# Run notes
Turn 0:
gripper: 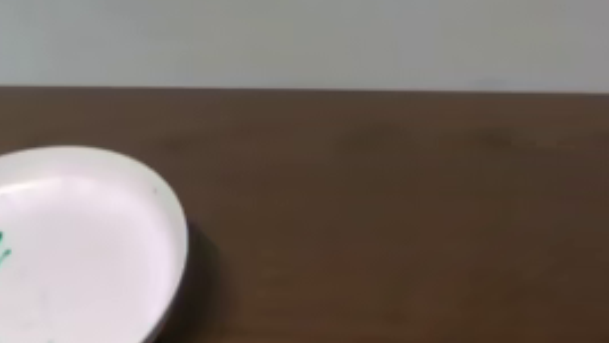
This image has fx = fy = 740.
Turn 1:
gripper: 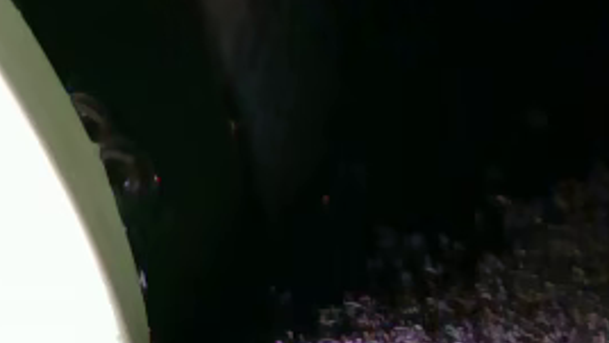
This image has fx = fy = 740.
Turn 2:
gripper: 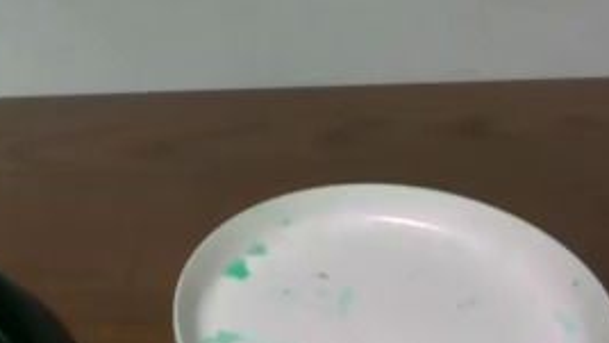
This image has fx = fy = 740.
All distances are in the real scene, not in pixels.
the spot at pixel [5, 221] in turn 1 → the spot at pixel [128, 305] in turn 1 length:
2.3 cm
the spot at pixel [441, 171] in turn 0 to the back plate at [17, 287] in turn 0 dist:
28.3 cm
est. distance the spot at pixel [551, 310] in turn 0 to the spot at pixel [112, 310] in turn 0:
21.0 cm
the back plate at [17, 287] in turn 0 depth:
33.5 cm
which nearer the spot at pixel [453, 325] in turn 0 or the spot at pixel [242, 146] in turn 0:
the spot at pixel [453, 325] in turn 0
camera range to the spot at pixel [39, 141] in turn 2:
53.6 cm
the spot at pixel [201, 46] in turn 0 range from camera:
59.8 cm
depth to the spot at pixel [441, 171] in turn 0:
50.2 cm
